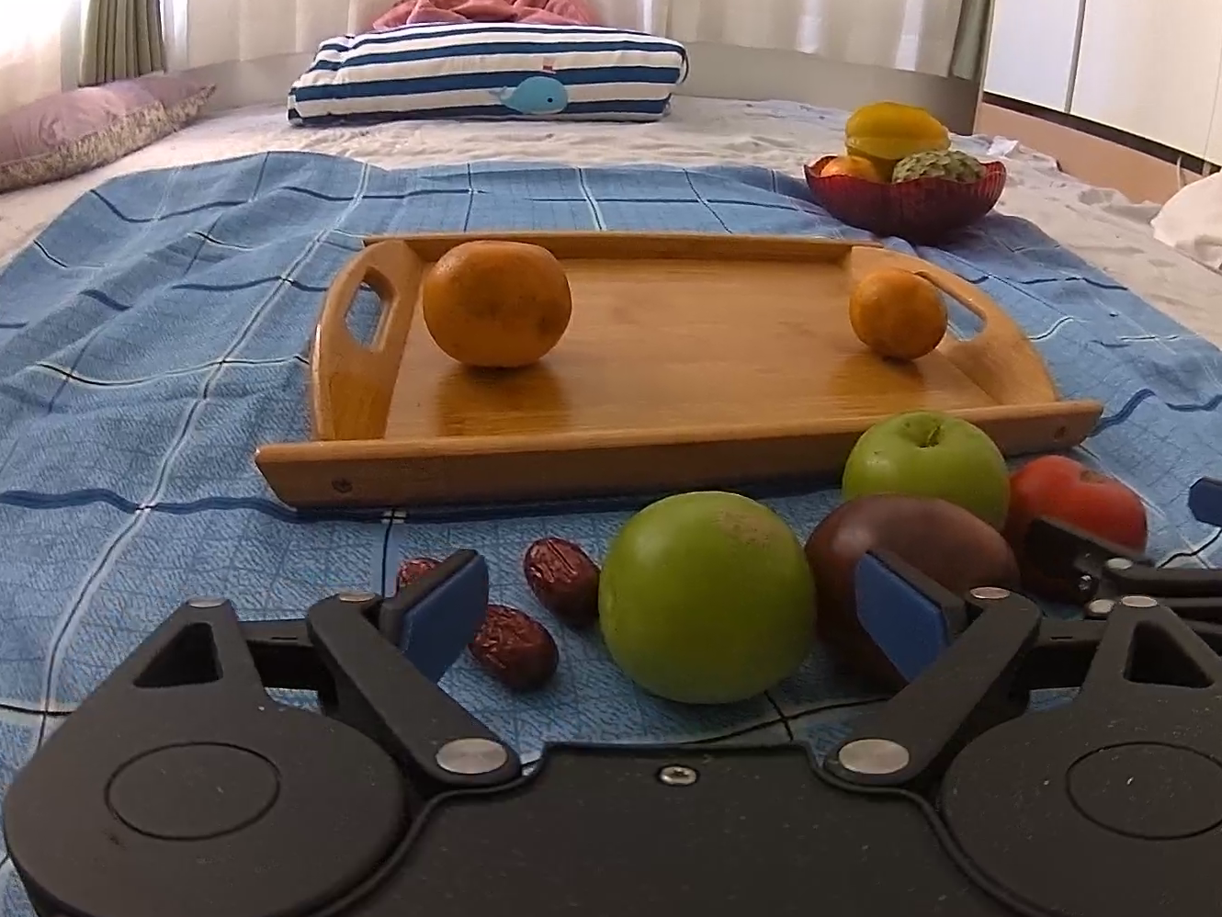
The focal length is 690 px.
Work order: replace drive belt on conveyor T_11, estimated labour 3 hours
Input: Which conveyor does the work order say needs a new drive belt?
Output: The drive belt is to be replaced on conveyor T_11.
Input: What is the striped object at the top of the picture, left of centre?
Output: A blue-and-white striped pillow
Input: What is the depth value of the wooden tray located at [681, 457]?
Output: ~24.7 centimeters
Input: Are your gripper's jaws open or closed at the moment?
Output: They are open.
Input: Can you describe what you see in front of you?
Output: A wooden tray holding two orange fruits sits on a blue checked cloth on a bed, with more fruit in front of it, a bowl of fruit behind it, and black gripper parts in the foreground.
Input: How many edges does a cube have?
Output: Twelve edges
